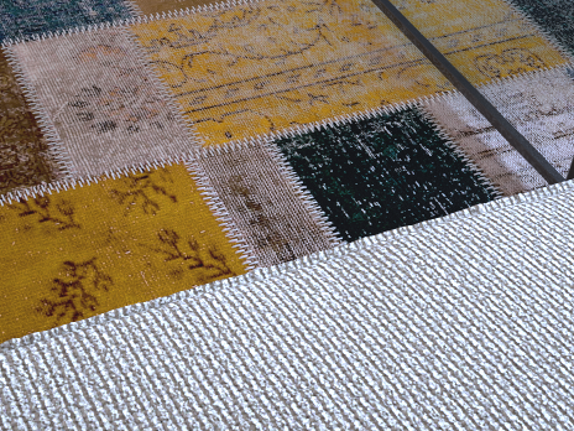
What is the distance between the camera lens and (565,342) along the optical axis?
2.20 ft

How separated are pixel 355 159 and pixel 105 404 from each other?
78 centimetres

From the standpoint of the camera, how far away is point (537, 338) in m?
0.67

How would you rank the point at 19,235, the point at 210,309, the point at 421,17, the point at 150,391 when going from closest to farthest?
1. the point at 150,391
2. the point at 210,309
3. the point at 19,235
4. the point at 421,17

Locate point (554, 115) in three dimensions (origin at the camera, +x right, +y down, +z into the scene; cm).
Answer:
(36, -13, 147)

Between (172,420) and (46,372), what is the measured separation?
0.28ft

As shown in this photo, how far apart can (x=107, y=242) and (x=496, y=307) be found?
615 mm

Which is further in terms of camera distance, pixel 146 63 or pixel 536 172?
pixel 146 63

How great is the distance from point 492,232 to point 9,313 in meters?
0.56

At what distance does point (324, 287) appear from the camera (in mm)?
722

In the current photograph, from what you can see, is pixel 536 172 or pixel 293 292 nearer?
pixel 293 292

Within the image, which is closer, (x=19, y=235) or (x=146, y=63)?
(x=19, y=235)

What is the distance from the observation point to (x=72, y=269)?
118cm

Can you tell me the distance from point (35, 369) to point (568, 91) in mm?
1055

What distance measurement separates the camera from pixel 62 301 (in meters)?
1.15

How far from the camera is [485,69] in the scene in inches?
60.5

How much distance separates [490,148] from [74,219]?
54 centimetres

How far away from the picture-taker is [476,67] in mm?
1540

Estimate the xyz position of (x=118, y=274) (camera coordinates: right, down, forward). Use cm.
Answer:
(-18, 6, 118)

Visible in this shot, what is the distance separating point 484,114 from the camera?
1.43 m

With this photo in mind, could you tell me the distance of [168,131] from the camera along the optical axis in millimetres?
1367

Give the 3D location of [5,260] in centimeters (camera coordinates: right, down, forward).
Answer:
(-30, 5, 118)

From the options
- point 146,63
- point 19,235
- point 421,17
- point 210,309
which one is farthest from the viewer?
point 421,17
